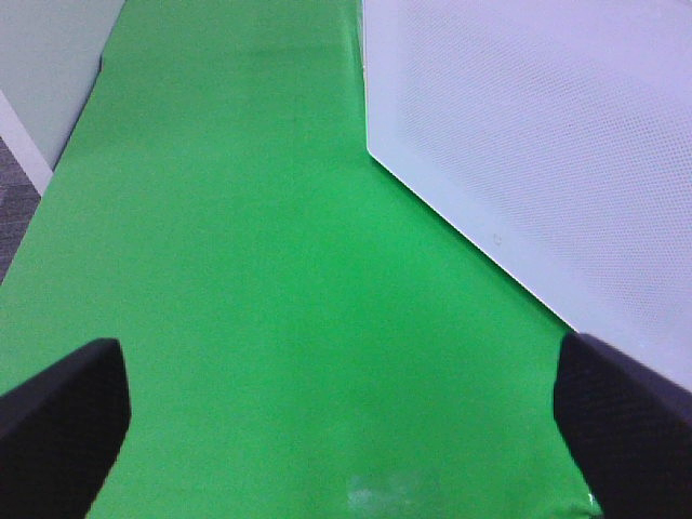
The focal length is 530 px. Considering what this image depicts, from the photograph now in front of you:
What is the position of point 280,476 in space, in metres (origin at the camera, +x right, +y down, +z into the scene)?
(-0.041, 0.156, 0.349)

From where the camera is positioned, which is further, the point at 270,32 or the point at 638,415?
the point at 270,32

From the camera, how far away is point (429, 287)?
446mm

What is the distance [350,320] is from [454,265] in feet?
0.342

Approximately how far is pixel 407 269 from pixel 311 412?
14.8 centimetres

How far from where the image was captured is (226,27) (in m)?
0.781

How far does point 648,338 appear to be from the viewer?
1.123 feet

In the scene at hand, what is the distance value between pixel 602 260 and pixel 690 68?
0.447 feet

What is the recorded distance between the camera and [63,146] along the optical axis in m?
0.626

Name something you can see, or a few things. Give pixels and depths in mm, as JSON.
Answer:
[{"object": "perforated door panel", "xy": [541, 142], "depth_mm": 346}]

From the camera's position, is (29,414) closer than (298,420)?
Yes

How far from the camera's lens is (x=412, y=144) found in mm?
484

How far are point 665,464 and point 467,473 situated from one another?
0.283 meters

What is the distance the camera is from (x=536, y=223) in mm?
385

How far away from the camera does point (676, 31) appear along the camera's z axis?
9.56 inches

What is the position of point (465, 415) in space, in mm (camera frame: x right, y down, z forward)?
(84, 124, 369)

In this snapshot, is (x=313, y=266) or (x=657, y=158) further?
(x=313, y=266)

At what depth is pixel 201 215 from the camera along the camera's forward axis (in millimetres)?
523
